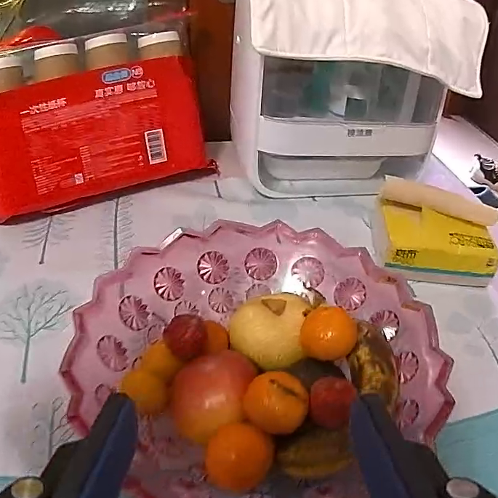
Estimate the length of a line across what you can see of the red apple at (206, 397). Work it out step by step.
Actual size ~ 6.6 cm
Opposite edges: (172, 417), (256, 369)
Size in pixels = sqrt((256 - 172)**2 + (417 - 369)**2) = 97 px
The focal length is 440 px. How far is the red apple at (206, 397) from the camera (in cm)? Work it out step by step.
Distance = focal length * actual size / size in pixels = 440 * 6.6 / 97 = 29.9 cm
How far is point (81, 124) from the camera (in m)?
0.47
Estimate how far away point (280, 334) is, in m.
0.33
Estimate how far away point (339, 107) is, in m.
0.47
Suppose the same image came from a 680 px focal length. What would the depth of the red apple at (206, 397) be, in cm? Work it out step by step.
Distance = focal length * actual size / size in pixels = 680 * 6.6 / 97 = 46.3 cm
